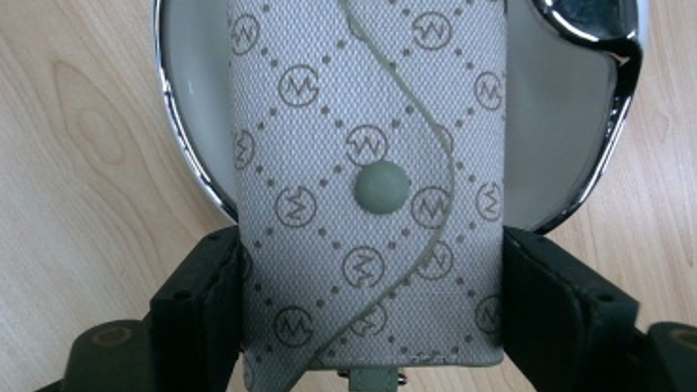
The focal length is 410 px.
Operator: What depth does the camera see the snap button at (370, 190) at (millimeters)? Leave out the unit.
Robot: 79
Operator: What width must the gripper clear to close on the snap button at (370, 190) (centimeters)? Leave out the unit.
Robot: 1.1
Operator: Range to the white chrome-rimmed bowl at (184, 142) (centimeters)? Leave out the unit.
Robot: 11.8
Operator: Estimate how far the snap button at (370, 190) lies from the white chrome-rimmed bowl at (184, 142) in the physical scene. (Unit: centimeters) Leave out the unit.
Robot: 6.5
